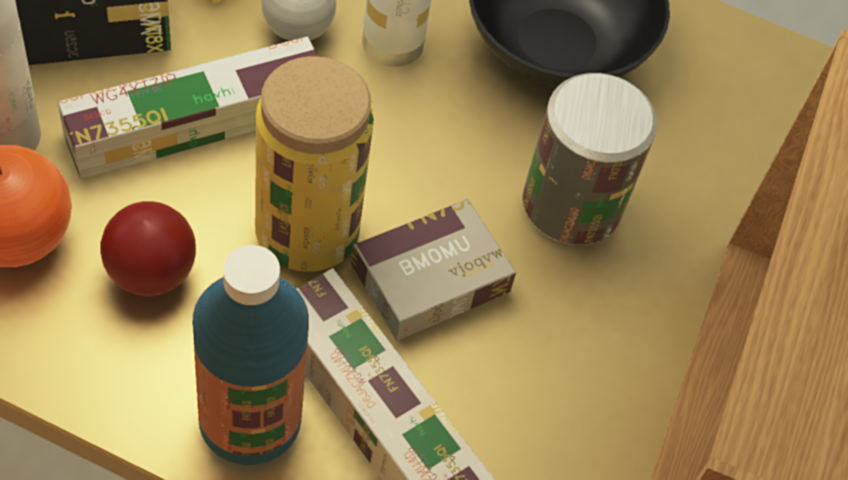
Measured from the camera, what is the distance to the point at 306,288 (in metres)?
0.915

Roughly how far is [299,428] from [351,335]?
0.069 metres

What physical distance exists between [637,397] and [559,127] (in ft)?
0.621

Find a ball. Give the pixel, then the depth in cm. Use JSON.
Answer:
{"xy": [148, 248], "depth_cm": 90.1}

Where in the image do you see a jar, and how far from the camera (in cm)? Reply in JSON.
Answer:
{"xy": [311, 162], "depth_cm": 86.0}

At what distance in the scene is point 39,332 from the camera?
92.5 cm

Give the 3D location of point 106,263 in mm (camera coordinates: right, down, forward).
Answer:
(-206, 15, 914)

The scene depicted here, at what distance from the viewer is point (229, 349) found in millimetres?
778

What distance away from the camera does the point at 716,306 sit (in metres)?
0.986

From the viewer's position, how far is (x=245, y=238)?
3.220 ft

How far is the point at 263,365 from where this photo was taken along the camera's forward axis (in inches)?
30.85

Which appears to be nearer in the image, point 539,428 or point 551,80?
point 539,428

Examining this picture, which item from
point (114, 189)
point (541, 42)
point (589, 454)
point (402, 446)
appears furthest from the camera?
point (541, 42)

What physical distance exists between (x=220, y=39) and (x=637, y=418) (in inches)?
16.75

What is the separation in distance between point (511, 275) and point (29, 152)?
0.330 metres

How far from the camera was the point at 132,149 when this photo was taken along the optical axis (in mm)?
988

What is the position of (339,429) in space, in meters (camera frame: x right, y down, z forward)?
(-0.055, 0.123, 0.911)

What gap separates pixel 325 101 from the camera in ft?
2.828

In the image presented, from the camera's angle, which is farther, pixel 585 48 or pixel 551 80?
pixel 585 48
